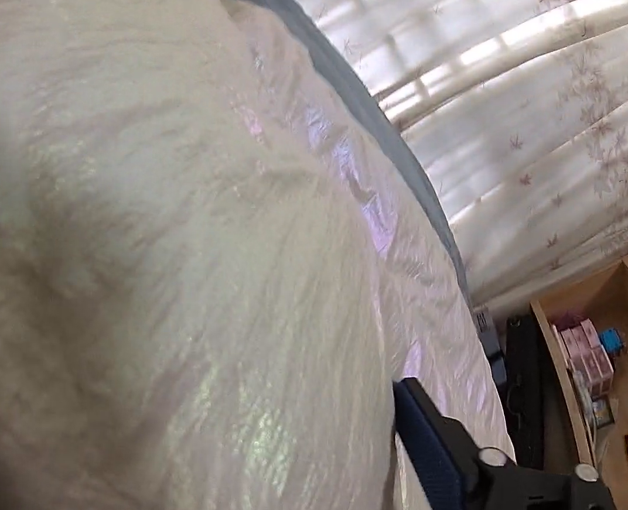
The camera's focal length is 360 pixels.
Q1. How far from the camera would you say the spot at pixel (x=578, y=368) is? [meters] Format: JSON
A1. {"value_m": 1.021}

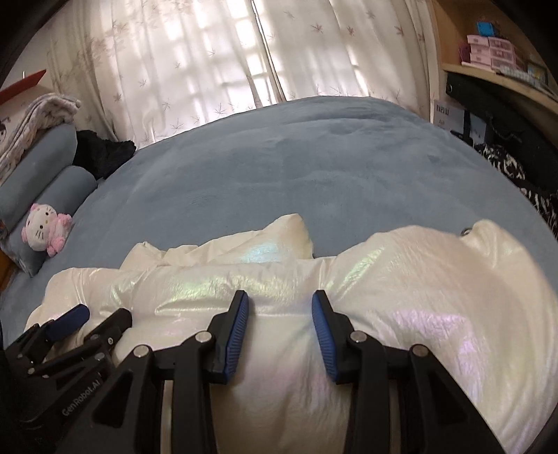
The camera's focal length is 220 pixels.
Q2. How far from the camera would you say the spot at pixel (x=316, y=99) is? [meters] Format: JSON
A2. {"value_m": 0.817}

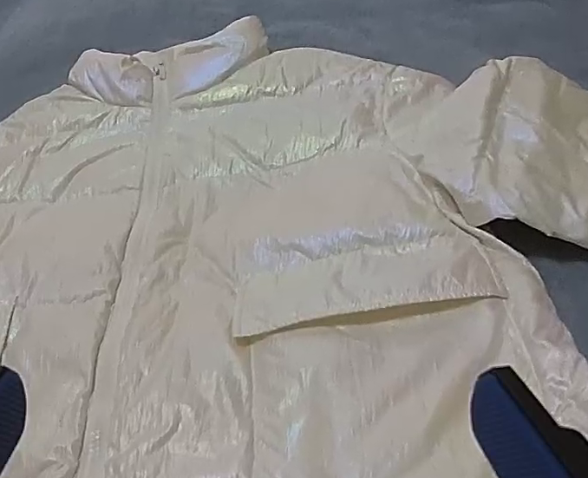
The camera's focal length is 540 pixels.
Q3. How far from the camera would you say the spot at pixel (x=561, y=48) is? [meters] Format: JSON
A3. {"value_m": 0.559}

